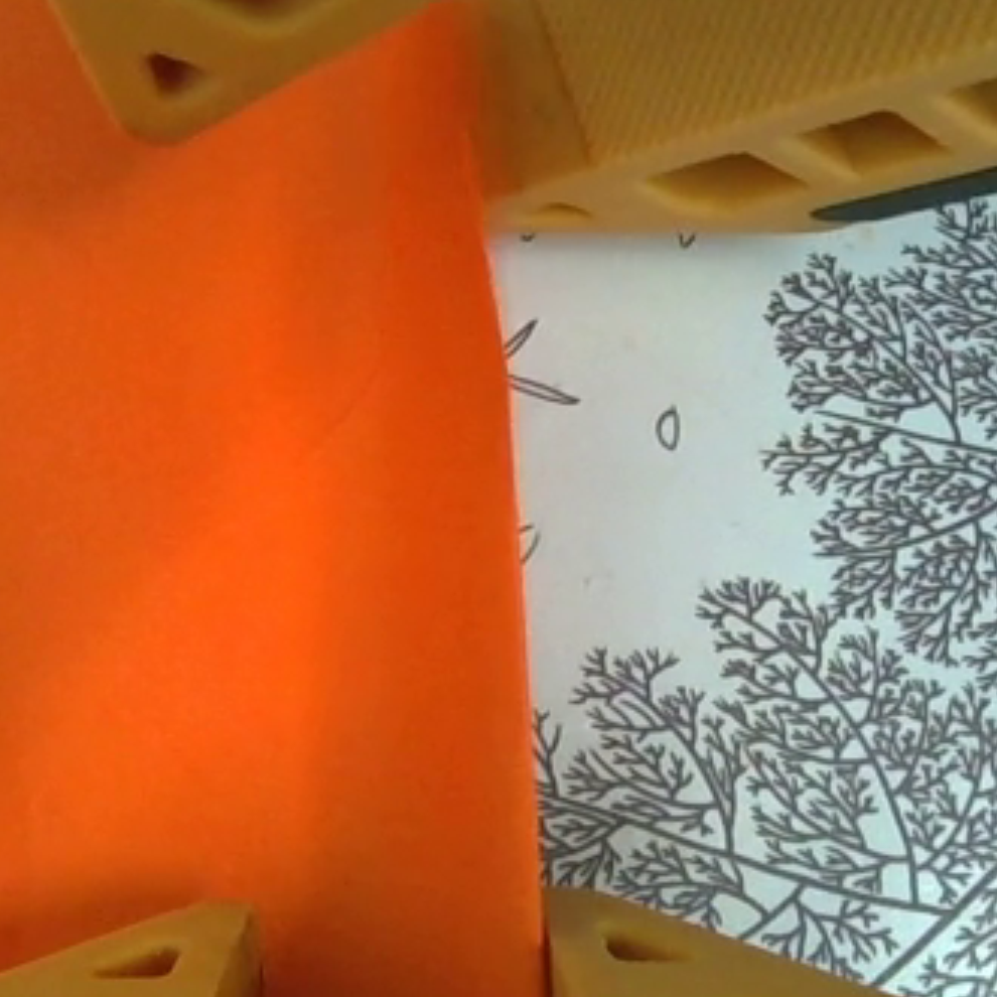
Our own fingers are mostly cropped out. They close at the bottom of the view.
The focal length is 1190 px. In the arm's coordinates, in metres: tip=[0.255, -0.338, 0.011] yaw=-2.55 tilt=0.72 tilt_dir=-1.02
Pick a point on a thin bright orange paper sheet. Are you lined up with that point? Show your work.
Thin bright orange paper sheet: at (22, 472)
Where the gripper would land if lowered vertically: (391, 953)
Error right in the picture ≈ -0.032 m
Error up in the picture ≈ 0.040 m
Picture right, in the arm's axes = (cos(yaw), sin(yaw)) = (cos(-2.55), sin(-2.55)) = (-0.830, -0.558)
Picture up, in the arm's axes = (-sin(yaw), cos(yaw)) = (0.558, -0.830)
Move = error right × picture right + error up × picture up = -0.032 × (-0.830, -0.558) + 0.040 × (0.558, -0.830) = (0.049, -0.015) m
Goal = tip + move = (0.255, -0.338) + (0.049, -0.015) = (0.304, -0.353) m
Length of the move = √(0.049² + (-0.015)²) = 0.051 m
Lined up (within 0.02 m)? 0.051 ≥ 0.02, so no
